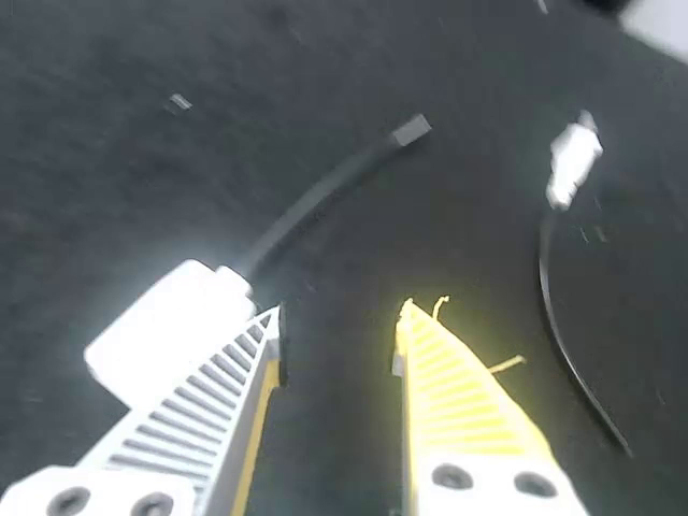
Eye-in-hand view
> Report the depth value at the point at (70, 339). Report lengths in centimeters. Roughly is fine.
Its depth is about 16 cm.
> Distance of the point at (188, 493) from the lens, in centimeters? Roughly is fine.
It's roughly 7 cm from the lens.
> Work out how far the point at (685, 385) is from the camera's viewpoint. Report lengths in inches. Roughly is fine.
Looks like 9 in.
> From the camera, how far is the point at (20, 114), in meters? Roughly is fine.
Approximately 0.19 m.
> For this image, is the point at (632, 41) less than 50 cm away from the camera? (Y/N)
Y
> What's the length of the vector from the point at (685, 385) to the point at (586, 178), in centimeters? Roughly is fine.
They're about 12 cm apart.
